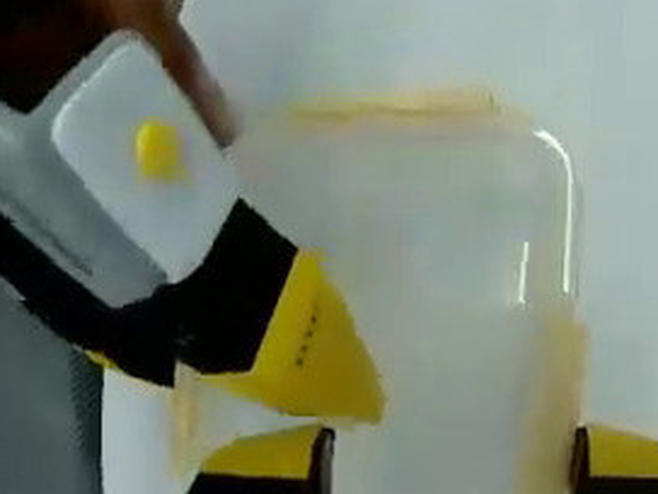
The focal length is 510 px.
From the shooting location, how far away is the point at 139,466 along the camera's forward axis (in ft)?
0.82

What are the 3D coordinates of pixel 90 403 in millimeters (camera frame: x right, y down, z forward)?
(-157, 103, 294)

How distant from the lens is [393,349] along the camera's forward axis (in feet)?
0.67

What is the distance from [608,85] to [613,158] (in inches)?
1.29

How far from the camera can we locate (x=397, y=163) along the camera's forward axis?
214 millimetres

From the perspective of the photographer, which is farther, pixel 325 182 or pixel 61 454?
pixel 61 454

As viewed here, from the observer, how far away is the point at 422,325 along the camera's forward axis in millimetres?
199

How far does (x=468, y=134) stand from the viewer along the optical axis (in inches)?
8.00

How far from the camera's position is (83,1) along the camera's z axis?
67 mm

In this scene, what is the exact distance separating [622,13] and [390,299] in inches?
6.44

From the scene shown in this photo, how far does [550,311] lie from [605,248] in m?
0.03

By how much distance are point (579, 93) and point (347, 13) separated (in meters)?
0.12

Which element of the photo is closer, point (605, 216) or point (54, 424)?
point (605, 216)

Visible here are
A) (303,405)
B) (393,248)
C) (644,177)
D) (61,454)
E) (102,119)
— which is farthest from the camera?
(61,454)

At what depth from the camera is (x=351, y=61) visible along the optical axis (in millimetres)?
232

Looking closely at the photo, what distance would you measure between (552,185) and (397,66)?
9.0 cm

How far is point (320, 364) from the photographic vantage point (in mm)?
98

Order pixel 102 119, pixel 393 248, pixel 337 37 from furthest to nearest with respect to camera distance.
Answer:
1. pixel 337 37
2. pixel 393 248
3. pixel 102 119

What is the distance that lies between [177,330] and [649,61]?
0.20 metres

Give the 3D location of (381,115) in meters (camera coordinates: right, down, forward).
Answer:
(0.022, -0.059, 0.221)

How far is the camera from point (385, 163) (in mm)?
216

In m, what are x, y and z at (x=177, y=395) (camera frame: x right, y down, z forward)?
(-0.079, 0.076, 0.245)

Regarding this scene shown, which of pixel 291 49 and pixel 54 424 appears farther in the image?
pixel 54 424
